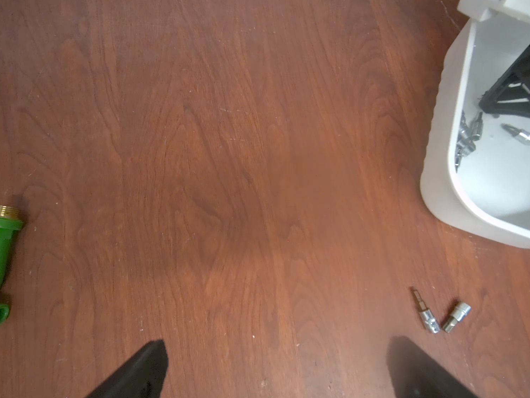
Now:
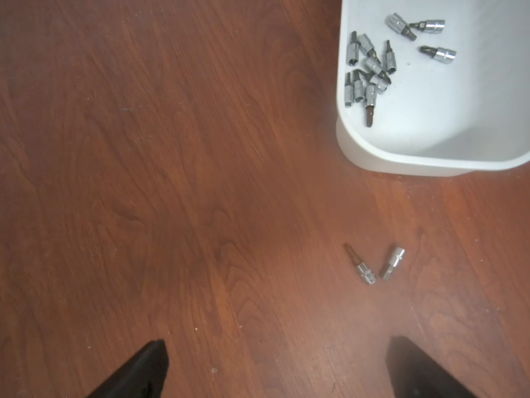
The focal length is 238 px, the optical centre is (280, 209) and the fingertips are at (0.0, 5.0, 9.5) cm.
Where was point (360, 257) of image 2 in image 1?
[425, 304]
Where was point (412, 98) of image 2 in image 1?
[492, 167]
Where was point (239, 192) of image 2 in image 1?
[318, 213]
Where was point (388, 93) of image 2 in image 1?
[470, 158]
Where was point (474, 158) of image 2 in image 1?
out of view
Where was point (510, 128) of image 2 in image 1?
out of view
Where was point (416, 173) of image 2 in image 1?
[489, 236]
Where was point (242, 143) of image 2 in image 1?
[328, 168]
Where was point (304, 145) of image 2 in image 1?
[386, 185]
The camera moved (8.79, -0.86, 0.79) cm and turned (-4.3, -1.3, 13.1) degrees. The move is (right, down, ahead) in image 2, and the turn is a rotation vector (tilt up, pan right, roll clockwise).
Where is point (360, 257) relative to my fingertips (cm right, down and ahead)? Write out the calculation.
Same point in image 1: (425, 304)
Lens distortion: small
Without the rotation = (425, 304) rotated by (4.3, 1.3, -13.1) degrees = (445, 250)
Disparity in x = 445 - 360 = 85 px
Pixels from centre = 445 - 280 = 165 px
Depth = (focal length · move right - pixels from centre · move ahead) / disparity = (238 · 8.79 - 165 · 0.79) / 85 = (2092.02 - 130.35) / 85 = 1961.67 / 85 = 23.1 cm
Right of the camera ≈ 7.8 cm
Down from the camera ≈ 4.4 cm
Offset = (right, down, depth) - fingertips = (7.8, 4.4, 23.1) - (0.0, 5.0, 9.5) = (7.8, -0.6, 13.6) cm
Is that point where the fingertips would close? no
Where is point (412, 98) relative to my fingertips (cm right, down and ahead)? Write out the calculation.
Same point in image 1: (492, 167)
Lens distortion: small
Without the rotation = (492, 167) rotated by (4.3, 1.3, -13.1) degrees = (489, 97)
Disparity in x = 489 - 412 = 77 px
Pixels from centre = 489 - 280 = 209 px
Depth = (focal length · move right - pixels from centre · move ahead) / disparity = (238 · 8.79 - 209 · 0.79) / 77 = (2092.02 - 165.11) / 77 = 1926.91 / 77 = 25.0 cm
Right of the camera ≈ 14.0 cm
Down from the camera ≈ -10.9 cm
Offset = (right, down, depth) - fingertips = (14.0, -10.9, 25.0) - (0.0, 5.0, 9.5) = (14.0, -15.9, 15.5) cm
Is that point where the fingertips would close? no
